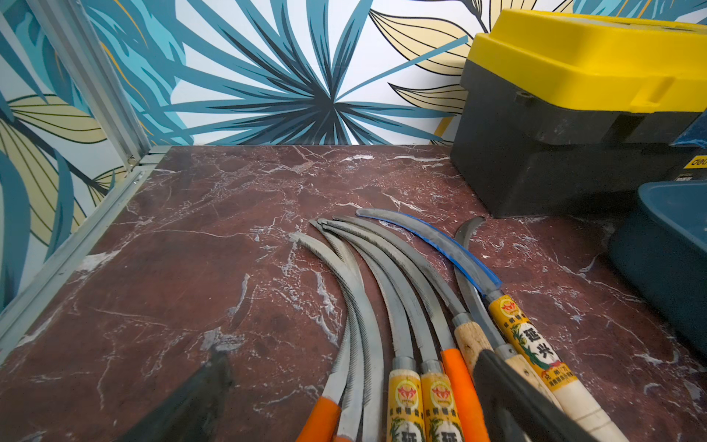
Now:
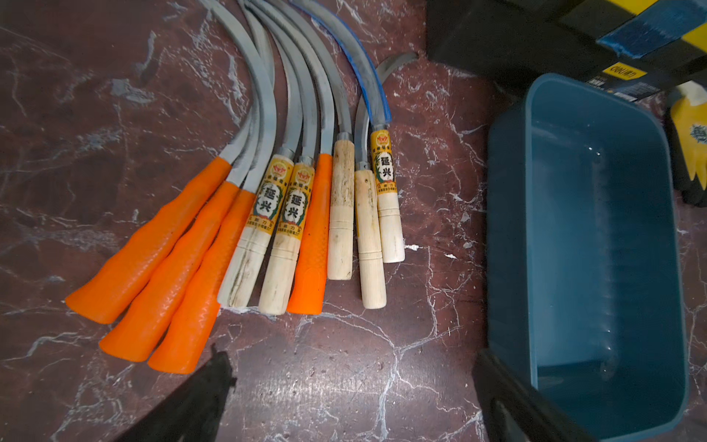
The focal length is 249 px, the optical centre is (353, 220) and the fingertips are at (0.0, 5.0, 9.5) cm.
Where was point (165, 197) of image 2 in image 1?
out of view
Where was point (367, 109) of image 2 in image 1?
[469, 279]
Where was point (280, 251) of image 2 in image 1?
out of view
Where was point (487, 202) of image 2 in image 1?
[702, 354]
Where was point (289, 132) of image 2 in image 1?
[397, 334]
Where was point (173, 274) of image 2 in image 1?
out of view
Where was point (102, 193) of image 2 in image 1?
out of view
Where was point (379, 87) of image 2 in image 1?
[468, 255]
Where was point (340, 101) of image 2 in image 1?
[436, 280]
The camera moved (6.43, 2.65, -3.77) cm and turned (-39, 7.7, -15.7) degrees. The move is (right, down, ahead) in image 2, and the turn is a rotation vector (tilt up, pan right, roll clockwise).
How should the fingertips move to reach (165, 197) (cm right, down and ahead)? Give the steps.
Match in image 1: out of view, so can't triangulate
Depth by eye ≈ 21.2 cm
Right of the camera = (x - centre x) · depth / focal length = (165 - 353) · 21.2 / 249 = -16.0 cm
Down from the camera = (y - centre y) · depth / focal length = (197 - 220) · 21.2 / 249 = -2.0 cm
From the fingertips = (right, down, depth) - fingertips = (-16.0, -2.0, 21.2) - (0.0, 5.0, 9.5) = (-16.0, -7.0, 11.7) cm
Between the fingers? no
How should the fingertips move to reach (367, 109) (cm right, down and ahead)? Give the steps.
Match in image 1: (469, 279)
Lens distortion: small
With the camera's turn undone = (469, 279) rotated by (39, -7.7, 15.7) degrees = (437, 130)
Parallax in x = 437 - 367 = 70 px
Pixels from centre = 437 - 353 = 84 px
Depth = (focal length · move right - pixels from centre · move ahead) / parallax = (249 · 6.43 - 84 · (-3.77)) / 70 = (1601.07 - (-316.68)) / 70 = 1917.75 / 70 = 27.4 cm
Right of the camera ≈ 1.6 cm
Down from the camera ≈ -11.5 cm
From the fingertips = (right, down, depth) - fingertips = (1.6, -11.5, 27.4) - (0.0, 5.0, 9.5) = (1.6, -16.5, 17.9) cm
Between the fingers? no
